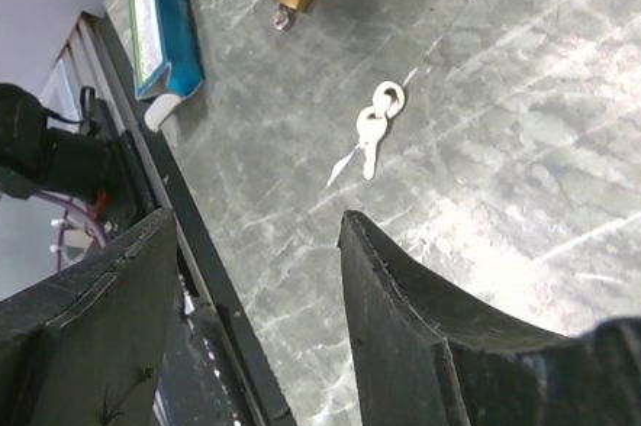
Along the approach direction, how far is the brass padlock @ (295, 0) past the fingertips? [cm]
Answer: The brass padlock @ (295, 0) is 26.1 cm ahead.
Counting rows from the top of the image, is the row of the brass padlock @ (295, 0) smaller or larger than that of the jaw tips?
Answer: The row number is smaller for the brass padlock @ (295, 0).
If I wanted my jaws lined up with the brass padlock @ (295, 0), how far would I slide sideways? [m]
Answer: 0.015 m right, roughly.
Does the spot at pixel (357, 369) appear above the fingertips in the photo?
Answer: No.
